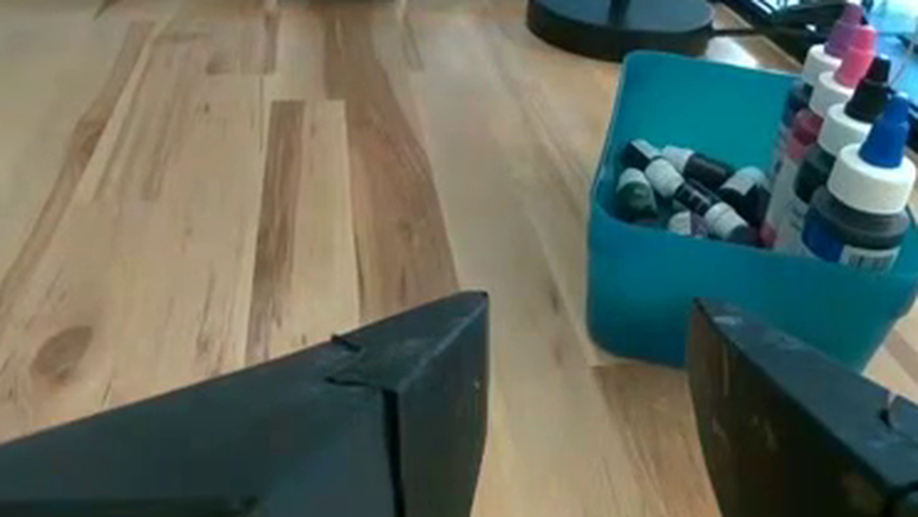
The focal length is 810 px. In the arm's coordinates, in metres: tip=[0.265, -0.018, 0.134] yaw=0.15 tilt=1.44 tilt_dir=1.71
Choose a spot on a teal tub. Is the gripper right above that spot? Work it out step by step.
Teal tub: pixel (701, 105)
Where the gripper would land: below the image
Gap right in the image ≈ 0.096 m
Gap up in the image ≈ 0.331 m
Image right, in the arm's axes = (cos(yaw), sin(yaw)) = (cos(0.15), sin(0.15)) = (0.989, 0.149)
Image up, in the arm's axes = (-sin(yaw), cos(yaw)) = (-0.149, 0.989)
Move = gap right × image right + gap up × image up = 0.096 × (0.989, 0.149) + 0.331 × (-0.149, 0.989) = (0.046, 0.342) m
New position = tip + move = (0.265, -0.018) + (0.046, 0.342) = (0.311, 0.324) m
Length of the move = √(0.046² + 0.342²) = 0.345 m
Lined up (within 0.02 m)? 0.345 ≥ 0.02, so no
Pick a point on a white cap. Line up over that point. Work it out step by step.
White cap: pixel (867, 186)
Where the gripper would land: below the image
Gap right in the image ≈ 0.113 m
Gap up in the image ≈ 0.158 m
Image right, in the arm's axes = (cos(yaw), sin(yaw)) = (cos(0.15), sin(0.15)) = (0.989, 0.149)
Image up, in the arm's axes = (-sin(yaw), cos(yaw)) = (-0.149, 0.989)
Move = gap right × image right + gap up × image up = 0.113 × (0.989, 0.149) + 0.158 × (-0.149, 0.989) = (0.088, 0.173) m
New position = tip + move = (0.265, -0.018) + (0.088, 0.173) = (0.353, 0.155) m
Length of the move = √(0.088² + 0.173²) = 0.194 m
Lined up before moving (within 0.02 m)? 0.194 ≥ 0.02, so no
